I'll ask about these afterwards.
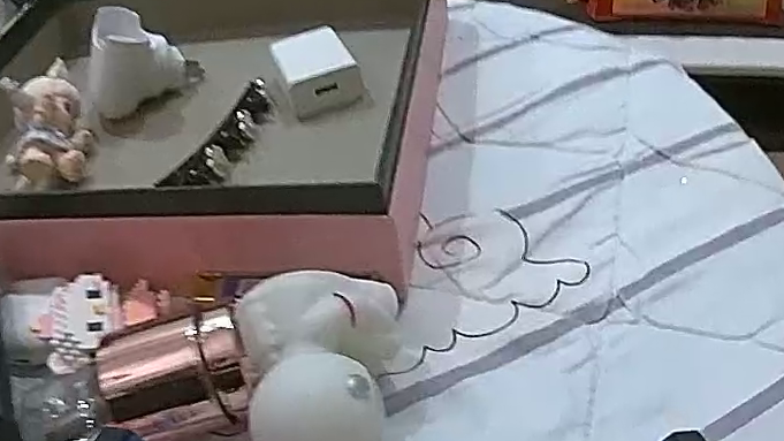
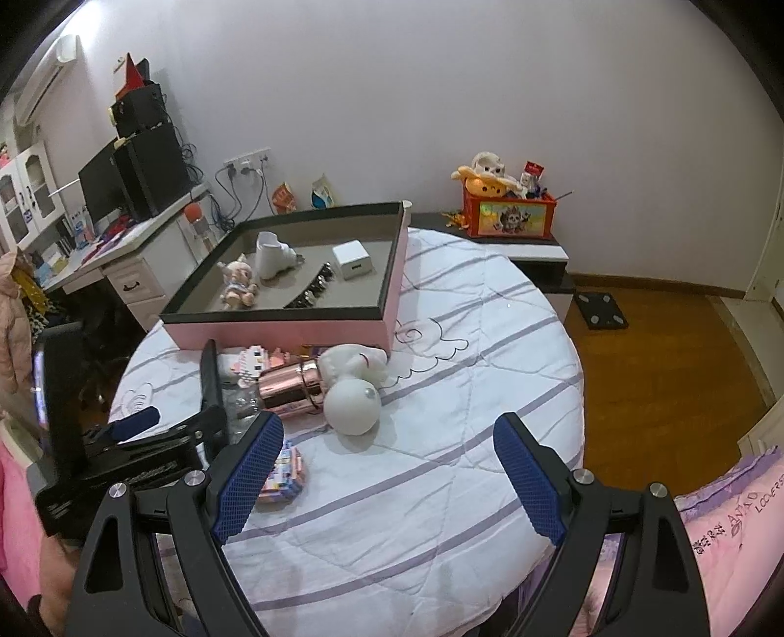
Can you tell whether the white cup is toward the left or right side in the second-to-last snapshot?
left
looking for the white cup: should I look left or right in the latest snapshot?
left
